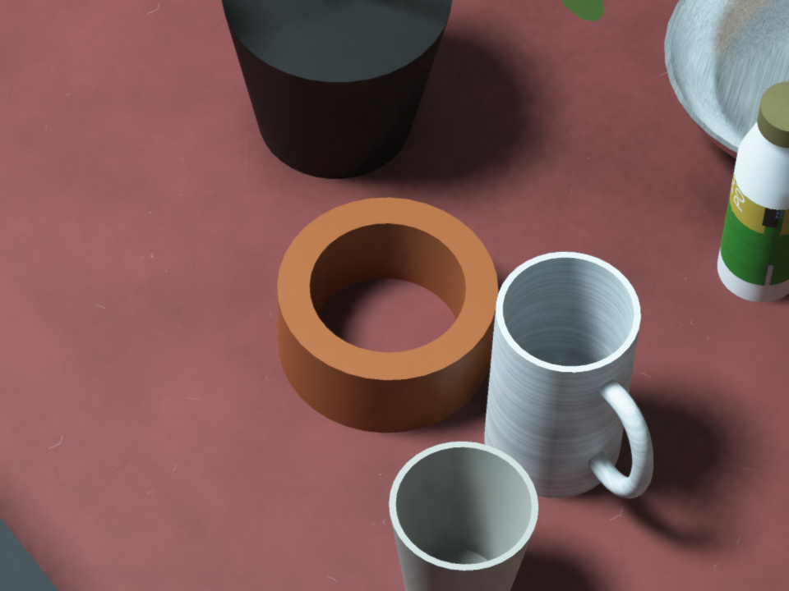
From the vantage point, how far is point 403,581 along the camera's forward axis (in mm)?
1553

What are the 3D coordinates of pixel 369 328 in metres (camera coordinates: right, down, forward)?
(-0.012, 0.017, 1.653)

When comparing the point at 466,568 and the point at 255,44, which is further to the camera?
the point at 255,44

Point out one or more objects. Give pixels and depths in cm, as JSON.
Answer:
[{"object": "cup", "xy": [462, 518], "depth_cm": 156.1}]

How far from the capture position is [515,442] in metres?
1.572

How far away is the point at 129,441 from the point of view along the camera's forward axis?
1.612m

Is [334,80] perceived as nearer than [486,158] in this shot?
Yes

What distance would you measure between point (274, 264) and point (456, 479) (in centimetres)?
19.0

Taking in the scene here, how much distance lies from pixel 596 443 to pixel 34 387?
28.0cm

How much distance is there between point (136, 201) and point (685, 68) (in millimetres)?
292

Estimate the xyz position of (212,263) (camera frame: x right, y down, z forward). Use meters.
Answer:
(-0.092, -0.016, 1.673)

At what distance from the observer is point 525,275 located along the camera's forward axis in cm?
154.3

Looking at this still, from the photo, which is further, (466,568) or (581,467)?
(581,467)

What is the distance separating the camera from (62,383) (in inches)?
64.17

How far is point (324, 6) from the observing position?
5.364 feet

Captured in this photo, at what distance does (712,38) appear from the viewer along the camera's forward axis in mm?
1740

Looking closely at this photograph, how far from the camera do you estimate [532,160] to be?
5.623 ft

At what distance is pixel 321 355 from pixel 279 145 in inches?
5.99
